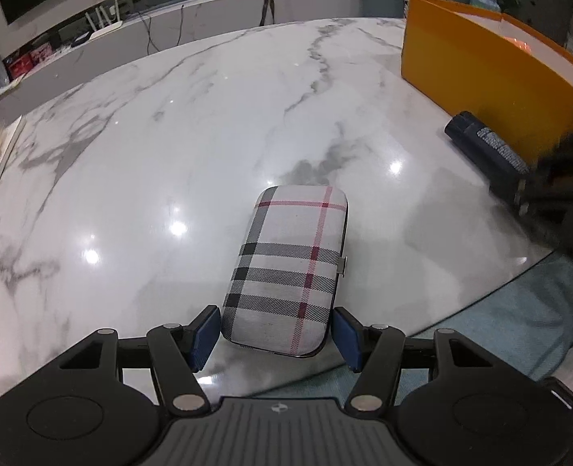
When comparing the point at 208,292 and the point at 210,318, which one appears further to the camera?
the point at 208,292

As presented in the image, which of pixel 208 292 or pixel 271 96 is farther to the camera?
pixel 271 96

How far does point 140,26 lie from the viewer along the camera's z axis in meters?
1.173

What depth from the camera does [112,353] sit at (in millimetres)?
72

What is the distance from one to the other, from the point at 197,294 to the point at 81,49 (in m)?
1.729

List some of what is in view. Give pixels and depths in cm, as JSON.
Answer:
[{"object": "plaid case", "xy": [287, 272], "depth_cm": 15.4}, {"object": "white marble table", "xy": [180, 142], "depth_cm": 27.6}, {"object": "black cylinder", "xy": [488, 150], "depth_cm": 21.6}, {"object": "orange box", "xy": [480, 65], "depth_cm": 21.3}]

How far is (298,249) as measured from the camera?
6.35 inches

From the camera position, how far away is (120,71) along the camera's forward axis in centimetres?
43.7

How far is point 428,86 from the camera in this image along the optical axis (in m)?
0.300

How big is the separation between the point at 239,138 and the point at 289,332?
196 mm

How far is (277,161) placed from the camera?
24.8 centimetres

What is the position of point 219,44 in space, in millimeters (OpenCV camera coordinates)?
(-114, -326, 443)

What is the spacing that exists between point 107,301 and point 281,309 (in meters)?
0.128

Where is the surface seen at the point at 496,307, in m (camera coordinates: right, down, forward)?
(0.142, 0.049, 0.165)

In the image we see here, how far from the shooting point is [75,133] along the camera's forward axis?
0.324 meters

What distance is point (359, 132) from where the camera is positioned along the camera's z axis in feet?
0.878

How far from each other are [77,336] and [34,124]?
1.513 feet

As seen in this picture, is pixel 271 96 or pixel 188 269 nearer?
pixel 188 269
